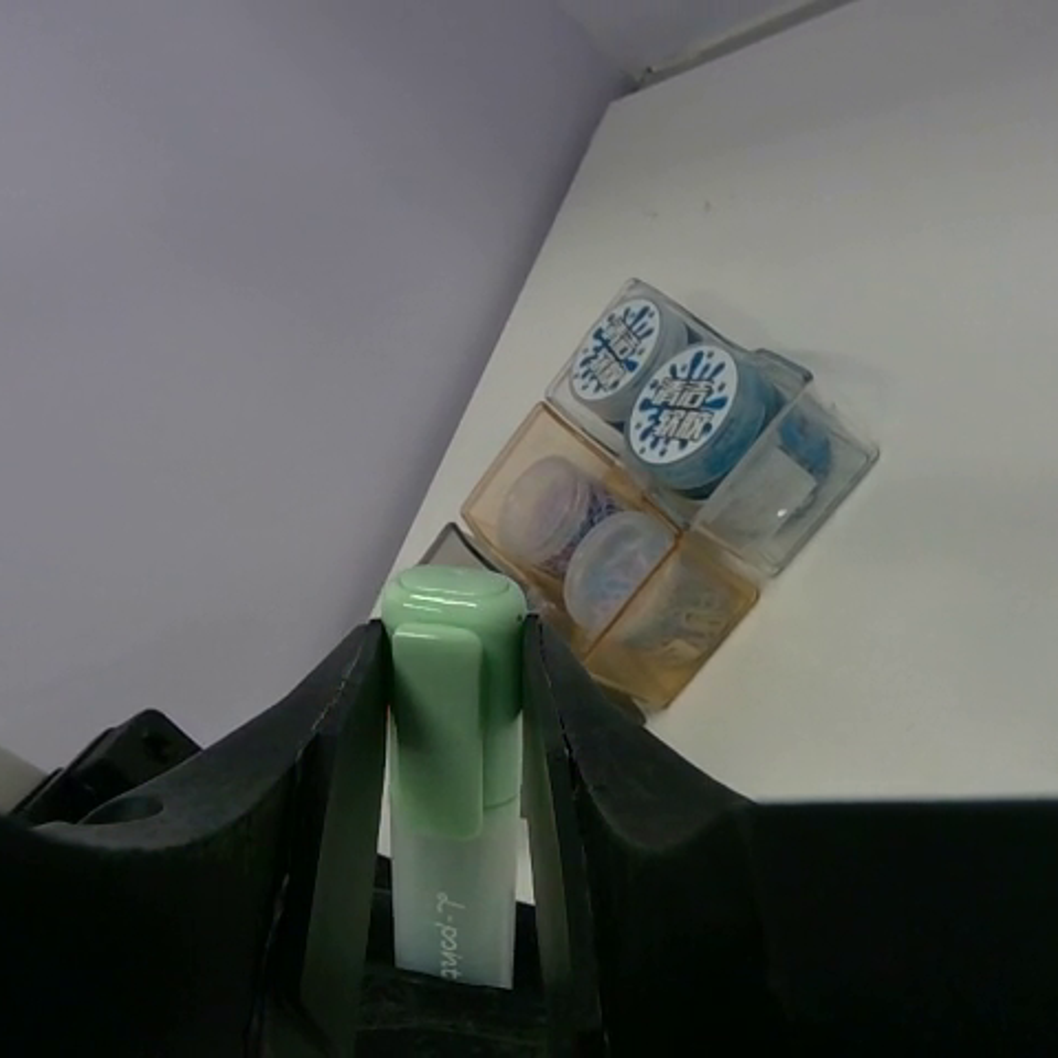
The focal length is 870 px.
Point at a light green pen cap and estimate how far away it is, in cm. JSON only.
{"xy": [450, 618], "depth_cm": 13.8}
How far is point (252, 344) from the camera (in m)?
0.618
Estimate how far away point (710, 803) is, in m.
0.074
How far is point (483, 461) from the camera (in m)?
0.632
